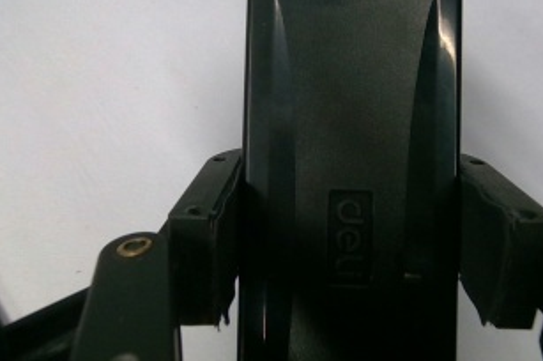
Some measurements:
Query: Okay, and how long is the logo?
Result: approximately 1.8 cm
Query: depth of the logo
Result: approximately 7.6 cm
